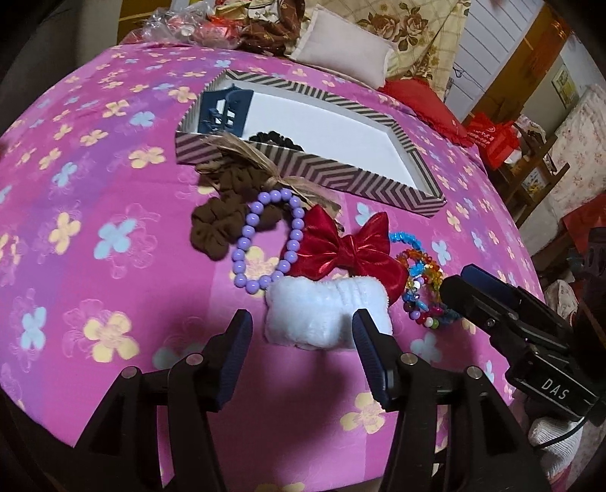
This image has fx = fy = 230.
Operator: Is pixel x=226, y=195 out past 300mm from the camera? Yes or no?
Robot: No.
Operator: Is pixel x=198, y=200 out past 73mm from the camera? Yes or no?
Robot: Yes.
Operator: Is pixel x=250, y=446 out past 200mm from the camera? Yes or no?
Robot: No.
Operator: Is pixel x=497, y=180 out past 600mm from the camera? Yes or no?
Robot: Yes.
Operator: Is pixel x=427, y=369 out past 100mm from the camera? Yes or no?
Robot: No.
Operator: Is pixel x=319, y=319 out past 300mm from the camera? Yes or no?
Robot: No.
